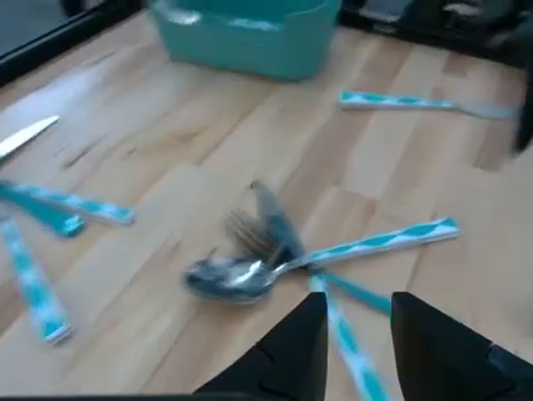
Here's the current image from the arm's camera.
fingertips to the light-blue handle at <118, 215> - 10.4 in
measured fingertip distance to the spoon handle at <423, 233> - 8.5 in
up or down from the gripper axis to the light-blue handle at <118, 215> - down
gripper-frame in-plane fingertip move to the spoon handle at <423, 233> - 2.5 in to the right and 1.9 in down
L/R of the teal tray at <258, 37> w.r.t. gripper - left
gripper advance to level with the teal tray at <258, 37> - 14.6 in
